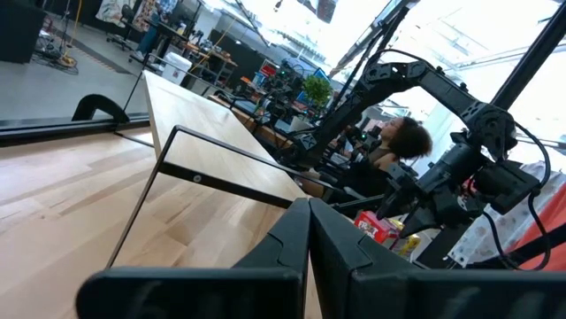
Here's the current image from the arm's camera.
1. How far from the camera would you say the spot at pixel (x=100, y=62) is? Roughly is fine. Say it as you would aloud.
Four hundred nineteen centimetres
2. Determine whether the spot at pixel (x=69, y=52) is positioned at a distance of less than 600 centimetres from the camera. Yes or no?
Yes
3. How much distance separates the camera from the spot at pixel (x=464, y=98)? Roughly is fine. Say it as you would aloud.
Fifty-two centimetres
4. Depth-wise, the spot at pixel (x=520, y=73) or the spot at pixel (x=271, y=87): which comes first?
The spot at pixel (x=520, y=73)
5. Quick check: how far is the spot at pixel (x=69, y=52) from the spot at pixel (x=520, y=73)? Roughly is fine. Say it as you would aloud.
Four hundred eighty-five centimetres
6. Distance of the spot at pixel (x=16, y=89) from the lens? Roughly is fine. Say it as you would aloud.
Two hundred thirty centimetres
